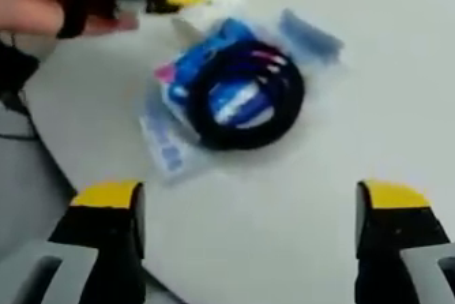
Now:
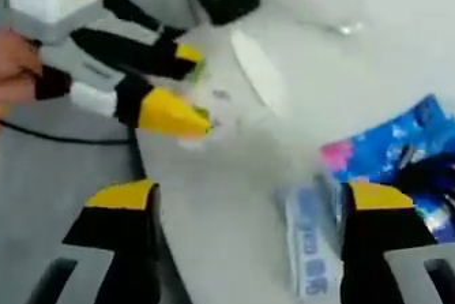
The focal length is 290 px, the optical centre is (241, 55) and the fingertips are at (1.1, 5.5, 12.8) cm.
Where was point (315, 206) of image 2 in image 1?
[158, 111]
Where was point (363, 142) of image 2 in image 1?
[184, 61]
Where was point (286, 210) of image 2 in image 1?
[138, 118]
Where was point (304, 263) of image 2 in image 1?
[161, 150]
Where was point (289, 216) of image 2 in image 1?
[140, 121]
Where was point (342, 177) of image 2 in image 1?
[171, 85]
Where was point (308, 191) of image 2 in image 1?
[151, 102]
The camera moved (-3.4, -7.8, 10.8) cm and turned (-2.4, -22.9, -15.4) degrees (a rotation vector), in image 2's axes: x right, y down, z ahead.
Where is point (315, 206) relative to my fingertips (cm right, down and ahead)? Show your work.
In image 1: (158, 111)
Lens distortion: too large to triangulate
Depth ≈ 19.9 cm
Right of the camera ≈ 5.8 cm
Down from the camera ≈ 11.8 cm
Offset = (right, down, depth) - fingertips = (5.8, 11.8, 19.9) - (1.1, 5.5, 12.8) = (4.7, 6.3, 7.1) cm
Between the fingers? no
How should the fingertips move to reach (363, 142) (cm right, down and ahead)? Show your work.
In image 1: (184, 61)
Lens distortion: too large to triangulate
Depth ≈ 21.7 cm
Right of the camera ≈ 10.1 cm
Down from the camera ≈ 7.2 cm
Offset = (right, down, depth) - fingertips = (10.1, 7.2, 21.7) - (1.1, 5.5, 12.8) = (9.0, 1.7, 8.9) cm
Between the fingers? no
